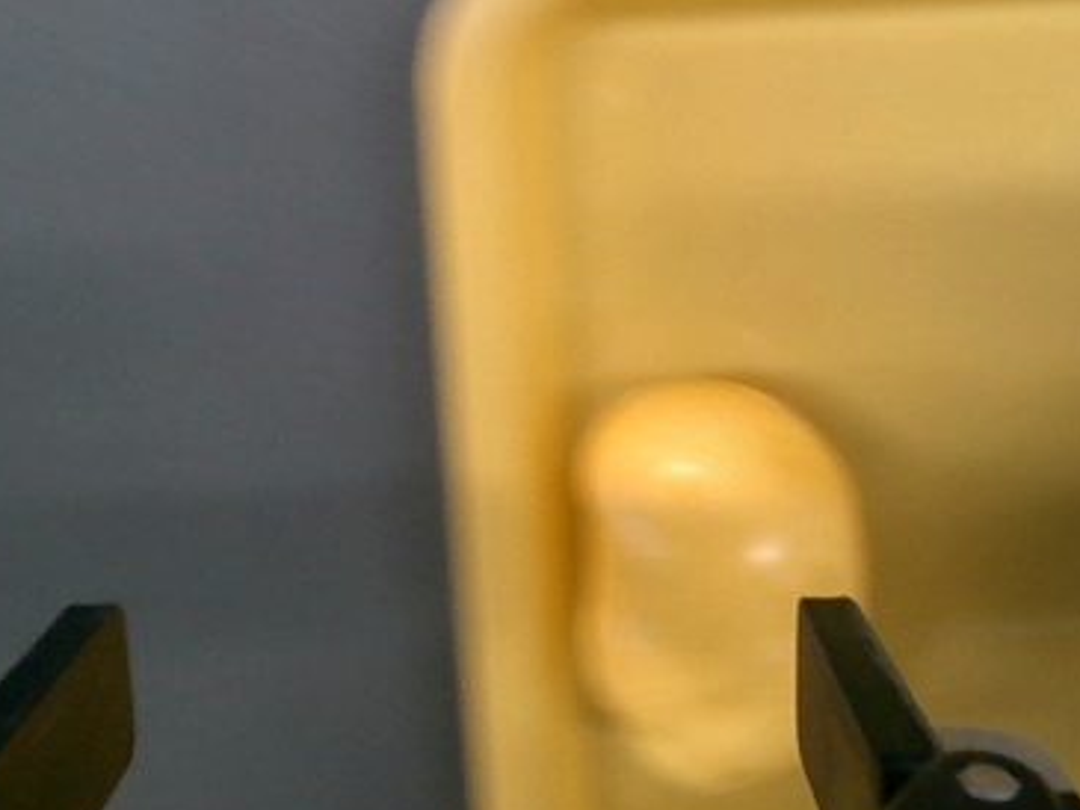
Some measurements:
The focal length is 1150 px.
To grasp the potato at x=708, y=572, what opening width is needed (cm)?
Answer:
approx. 6.2 centimeters
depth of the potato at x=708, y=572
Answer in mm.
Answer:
approx. 237 millimeters
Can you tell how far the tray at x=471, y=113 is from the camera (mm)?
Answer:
approx. 246 millimeters
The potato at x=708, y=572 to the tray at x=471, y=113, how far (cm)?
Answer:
approx. 10.8 centimeters
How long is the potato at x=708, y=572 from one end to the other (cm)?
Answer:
approx. 8.7 centimeters
